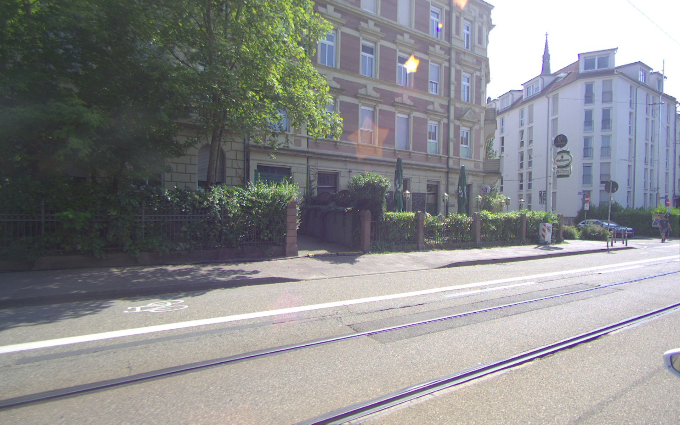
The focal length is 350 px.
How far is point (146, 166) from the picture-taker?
9094mm

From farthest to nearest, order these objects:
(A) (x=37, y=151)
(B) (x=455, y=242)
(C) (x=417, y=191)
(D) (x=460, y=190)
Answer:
(C) (x=417, y=191) → (D) (x=460, y=190) → (B) (x=455, y=242) → (A) (x=37, y=151)

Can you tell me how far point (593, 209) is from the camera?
34.5 m

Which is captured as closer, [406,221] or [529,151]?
[406,221]

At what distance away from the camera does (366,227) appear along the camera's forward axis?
40.9ft

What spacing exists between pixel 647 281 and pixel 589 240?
1324cm

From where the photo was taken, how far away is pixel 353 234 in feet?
41.6

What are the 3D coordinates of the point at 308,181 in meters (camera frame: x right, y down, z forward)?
(-1.74, -1.67, 17.83)

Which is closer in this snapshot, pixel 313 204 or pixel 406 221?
pixel 406 221

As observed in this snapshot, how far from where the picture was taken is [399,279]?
8095 mm

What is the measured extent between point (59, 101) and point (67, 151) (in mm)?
1169

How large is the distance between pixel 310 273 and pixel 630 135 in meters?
43.9

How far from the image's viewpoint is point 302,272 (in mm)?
8915

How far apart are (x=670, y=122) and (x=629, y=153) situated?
12.9 metres

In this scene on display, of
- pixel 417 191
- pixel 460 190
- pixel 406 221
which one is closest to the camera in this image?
pixel 406 221

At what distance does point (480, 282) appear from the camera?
7640mm

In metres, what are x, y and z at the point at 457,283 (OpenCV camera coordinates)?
(2.46, 1.41, 7.50)

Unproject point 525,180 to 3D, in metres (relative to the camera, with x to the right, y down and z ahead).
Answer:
(23.36, -4.19, 44.56)

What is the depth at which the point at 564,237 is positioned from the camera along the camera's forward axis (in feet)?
68.6

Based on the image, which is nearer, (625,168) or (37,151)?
(37,151)

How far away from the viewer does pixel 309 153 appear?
58.0 feet

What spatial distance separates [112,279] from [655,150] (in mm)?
54698

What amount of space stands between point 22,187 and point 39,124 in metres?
1.41
